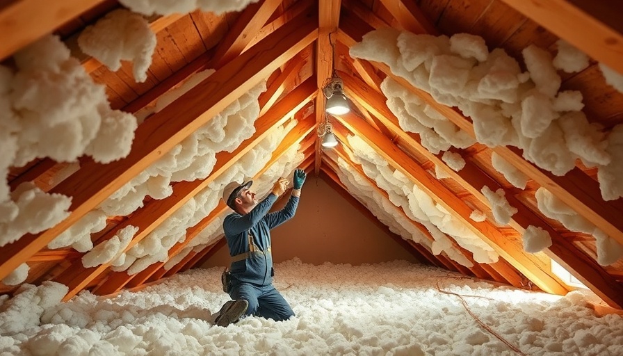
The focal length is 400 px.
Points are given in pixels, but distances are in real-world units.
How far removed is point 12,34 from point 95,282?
3106mm

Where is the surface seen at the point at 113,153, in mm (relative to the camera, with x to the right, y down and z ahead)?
(-637, -80, 1292)

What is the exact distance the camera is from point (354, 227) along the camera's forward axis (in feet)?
20.1

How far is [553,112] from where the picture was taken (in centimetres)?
142

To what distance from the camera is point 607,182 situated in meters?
1.42

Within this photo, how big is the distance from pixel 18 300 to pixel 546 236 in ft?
10.5

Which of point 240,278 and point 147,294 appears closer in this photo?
point 240,278

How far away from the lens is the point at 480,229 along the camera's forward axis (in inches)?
124

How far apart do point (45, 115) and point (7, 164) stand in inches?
7.8

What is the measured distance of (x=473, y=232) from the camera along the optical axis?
337 centimetres

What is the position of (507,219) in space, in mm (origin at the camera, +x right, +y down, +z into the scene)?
(1144, 241, 2336)

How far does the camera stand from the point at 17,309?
2416mm

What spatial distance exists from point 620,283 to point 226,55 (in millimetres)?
2758

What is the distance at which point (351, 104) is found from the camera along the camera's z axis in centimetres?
309

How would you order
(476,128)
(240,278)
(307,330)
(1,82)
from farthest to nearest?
1. (240,278)
2. (307,330)
3. (476,128)
4. (1,82)

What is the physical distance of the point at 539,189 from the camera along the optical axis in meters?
1.93

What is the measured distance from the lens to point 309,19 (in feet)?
6.77

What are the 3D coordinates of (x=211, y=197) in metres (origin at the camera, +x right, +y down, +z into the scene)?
(-0.81, 0.15, 3.22)

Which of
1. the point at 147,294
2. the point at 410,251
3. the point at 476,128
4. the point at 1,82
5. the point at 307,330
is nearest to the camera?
the point at 1,82

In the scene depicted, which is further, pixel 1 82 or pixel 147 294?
pixel 147 294

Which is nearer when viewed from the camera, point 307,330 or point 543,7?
point 543,7

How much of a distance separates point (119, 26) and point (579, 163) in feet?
6.10

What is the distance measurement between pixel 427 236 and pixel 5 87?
4131 millimetres
